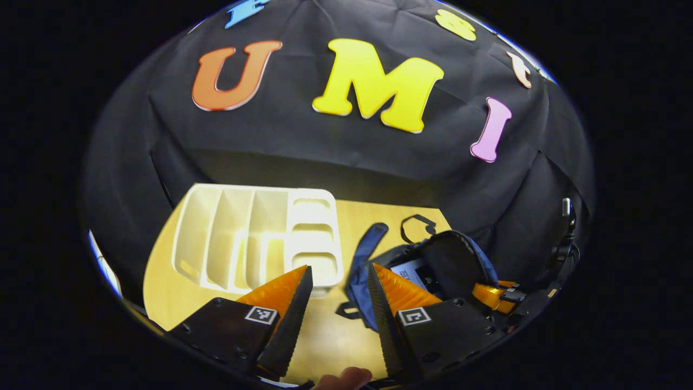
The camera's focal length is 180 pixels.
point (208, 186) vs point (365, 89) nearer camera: point (208, 186)
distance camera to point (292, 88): 0.36 m
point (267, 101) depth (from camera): 0.37 m
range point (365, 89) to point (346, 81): 0.06 m
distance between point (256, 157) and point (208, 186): 0.22 m
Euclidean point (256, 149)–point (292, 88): 0.24 m
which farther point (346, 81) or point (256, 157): point (256, 157)
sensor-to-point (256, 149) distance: 0.47 m
